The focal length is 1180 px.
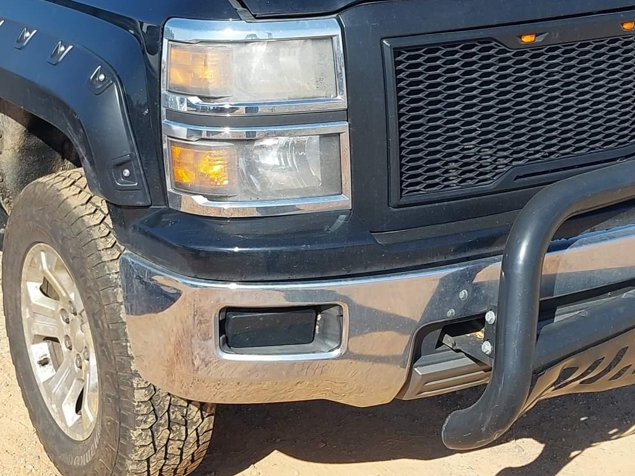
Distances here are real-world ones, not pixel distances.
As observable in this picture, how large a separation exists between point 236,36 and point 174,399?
3.37 ft

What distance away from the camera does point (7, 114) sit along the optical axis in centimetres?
364

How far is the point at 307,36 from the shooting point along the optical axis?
2638 mm

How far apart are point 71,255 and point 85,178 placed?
21 centimetres

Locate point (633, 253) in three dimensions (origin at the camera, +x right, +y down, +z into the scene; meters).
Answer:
(0.80, 0.04, 3.05)

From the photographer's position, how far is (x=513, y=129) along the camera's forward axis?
292cm

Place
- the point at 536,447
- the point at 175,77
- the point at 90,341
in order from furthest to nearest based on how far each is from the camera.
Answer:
1. the point at 536,447
2. the point at 90,341
3. the point at 175,77

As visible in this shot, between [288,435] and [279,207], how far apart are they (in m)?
1.44

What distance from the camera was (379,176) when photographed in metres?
2.75

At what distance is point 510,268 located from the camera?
2.76 m

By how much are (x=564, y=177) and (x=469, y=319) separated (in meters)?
0.46

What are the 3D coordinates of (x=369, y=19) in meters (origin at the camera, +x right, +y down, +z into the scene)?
(0.12, -0.50, 2.68)

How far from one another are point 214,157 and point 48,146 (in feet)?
4.06

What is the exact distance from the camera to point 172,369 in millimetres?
2821

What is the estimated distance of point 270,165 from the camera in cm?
271

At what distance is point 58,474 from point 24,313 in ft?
1.69

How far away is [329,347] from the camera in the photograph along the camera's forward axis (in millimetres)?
2795

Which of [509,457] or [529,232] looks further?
[509,457]

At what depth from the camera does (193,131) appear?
268 centimetres

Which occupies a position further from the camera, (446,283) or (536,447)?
(536,447)

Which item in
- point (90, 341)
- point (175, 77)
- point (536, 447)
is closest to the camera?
point (175, 77)

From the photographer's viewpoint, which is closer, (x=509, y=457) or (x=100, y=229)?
(x=100, y=229)

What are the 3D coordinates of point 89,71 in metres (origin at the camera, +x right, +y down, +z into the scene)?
(-0.57, -0.42, 2.90)
